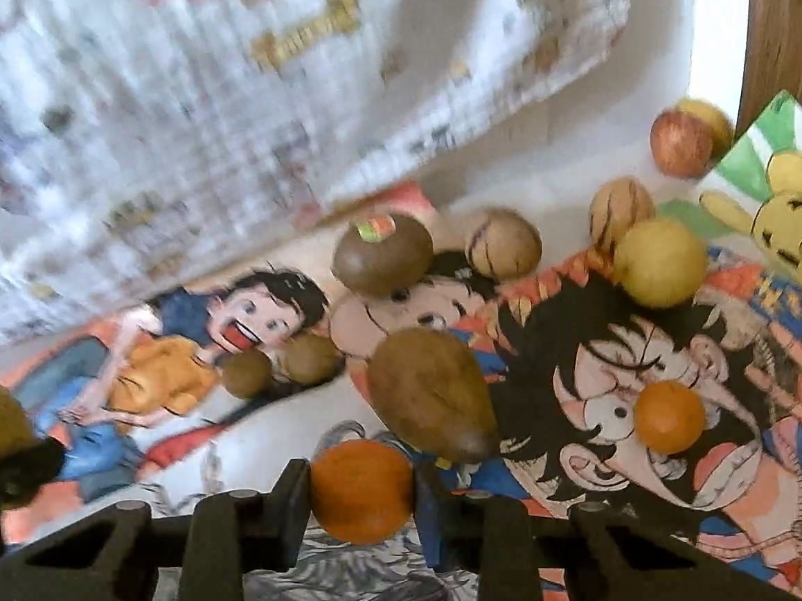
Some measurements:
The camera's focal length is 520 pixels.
[request] Set the gripper width for the large brown pear-shaped fruit at x=432, y=395: how wide is it?
(a) 1.2 cm
(b) 2.5 cm
(c) 0.5 cm
(d) 5.3 cm
[reply] (d) 5.3 cm
[request] In this image, which is closer: the large brown pear-shaped fruit at x=432, y=395 or the small orange fruit at x=363, y=490?
(a) the large brown pear-shaped fruit
(b) the small orange fruit
[reply] (b) the small orange fruit
[request] Distance from the small orange fruit at x=363, y=490 to the large brown pear-shaped fruit at x=432, y=395?
(a) 5.8 cm
(b) 9.9 cm
[reply] (b) 9.9 cm
